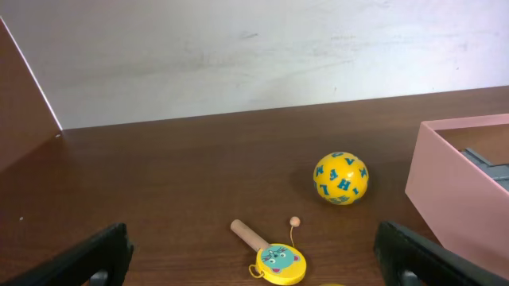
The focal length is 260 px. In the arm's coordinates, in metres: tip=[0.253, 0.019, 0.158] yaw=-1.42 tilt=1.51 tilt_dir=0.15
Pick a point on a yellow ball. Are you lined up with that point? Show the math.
Yellow ball: at (339, 175)
Going straight down, the gripper lands: below the picture
Gap right in the picture ≈ 0.089 m
Gap up in the picture ≈ 0.187 m
Picture right, in the arm's axes = (cos(yaw), sin(yaw)) = (cos(-1.42), sin(-1.42)) = (0.150, -0.989)
Picture up, in the arm's axes = (-sin(yaw), cos(yaw)) = (0.989, 0.150)
Move = gap right · picture right + gap up · picture up = 0.089 · (0.150, -0.989) + 0.187 · (0.989, 0.150) = (0.198, -0.060) m
New position = tip + move = (0.253, 0.019) + (0.198, -0.060) = (0.451, -0.041) m
Length of the move = √(0.198² + (-0.060)²) = 0.207 m
Lined up (within 0.02 m)? 0.207 ≥ 0.02, so no
